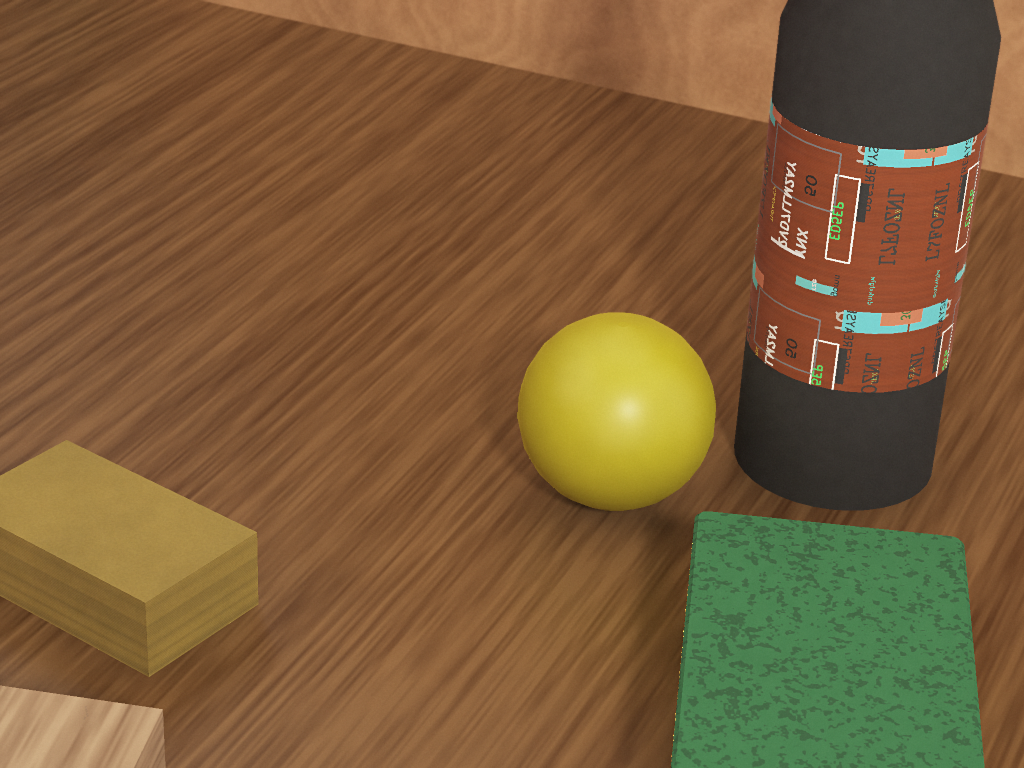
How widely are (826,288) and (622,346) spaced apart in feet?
0.19

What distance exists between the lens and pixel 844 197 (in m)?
0.61

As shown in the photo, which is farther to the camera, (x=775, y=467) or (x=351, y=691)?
(x=775, y=467)

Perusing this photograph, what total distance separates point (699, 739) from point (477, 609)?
0.351ft

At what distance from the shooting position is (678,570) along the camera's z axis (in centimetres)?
62.9

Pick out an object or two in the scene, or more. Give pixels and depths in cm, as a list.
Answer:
- ball (616,411): 61.8 cm

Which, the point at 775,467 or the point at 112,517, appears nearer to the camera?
the point at 112,517

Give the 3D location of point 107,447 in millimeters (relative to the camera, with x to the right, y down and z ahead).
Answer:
(-120, 19, 672)

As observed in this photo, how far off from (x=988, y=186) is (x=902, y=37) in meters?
0.28

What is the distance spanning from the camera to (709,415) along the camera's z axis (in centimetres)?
63.5

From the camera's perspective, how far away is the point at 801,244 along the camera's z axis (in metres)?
0.62

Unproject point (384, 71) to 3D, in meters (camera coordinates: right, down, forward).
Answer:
(-0.053, -0.129, 0.933)

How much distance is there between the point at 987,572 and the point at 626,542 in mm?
102

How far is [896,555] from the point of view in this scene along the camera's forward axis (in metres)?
0.59

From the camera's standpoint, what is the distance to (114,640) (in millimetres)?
580

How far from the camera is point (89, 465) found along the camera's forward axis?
2.032 ft

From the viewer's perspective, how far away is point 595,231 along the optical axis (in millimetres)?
812

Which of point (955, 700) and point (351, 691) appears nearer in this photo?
point (955, 700)
